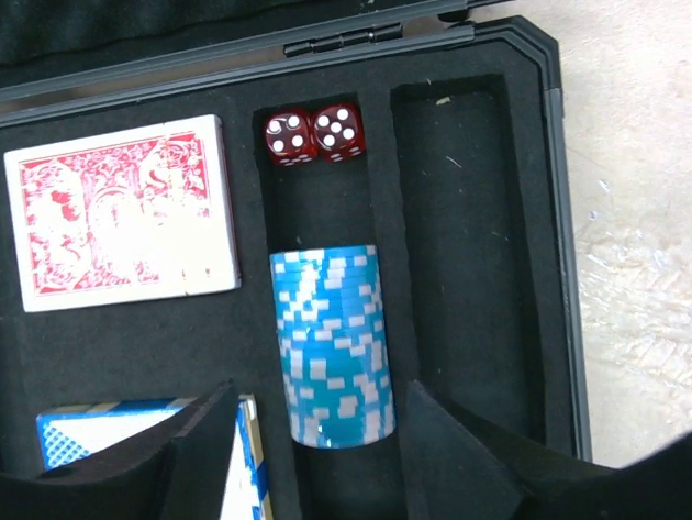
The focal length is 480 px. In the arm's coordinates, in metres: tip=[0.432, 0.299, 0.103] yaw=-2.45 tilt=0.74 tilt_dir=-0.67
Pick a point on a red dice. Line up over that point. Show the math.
Red dice: at (336, 121)
Spot straight below the gripper: (331, 375)
Error right in the image ≈ -0.001 m
Error up in the image ≈ 0.090 m
Image right, in the arm's axes = (cos(yaw), sin(yaw)) = (cos(-2.45), sin(-2.45)) = (-0.770, -0.638)
Image up, in the arm's axes = (-sin(yaw), cos(yaw)) = (0.638, -0.770)
Move = error right × image right + error up × image up = -0.001 × (-0.770, -0.638) + 0.090 × (0.638, -0.770) = (0.058, -0.069) m
Goal = tip + move = (0.432, 0.299) + (0.058, -0.069) = (0.490, 0.230) m
Length of the move = √(0.058² + (-0.069)²) = 0.090 m
Lined up before moving (within 0.02 m)? 0.090 ≥ 0.02, so no
